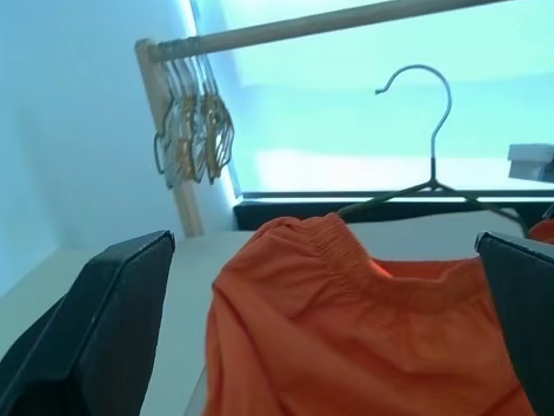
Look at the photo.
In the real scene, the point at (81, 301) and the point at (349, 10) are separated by seventy-one centimetres, point to point.
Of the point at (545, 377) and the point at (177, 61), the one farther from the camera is the point at (177, 61).
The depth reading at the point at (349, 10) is seventy centimetres.
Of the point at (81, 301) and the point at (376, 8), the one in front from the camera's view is the point at (81, 301).
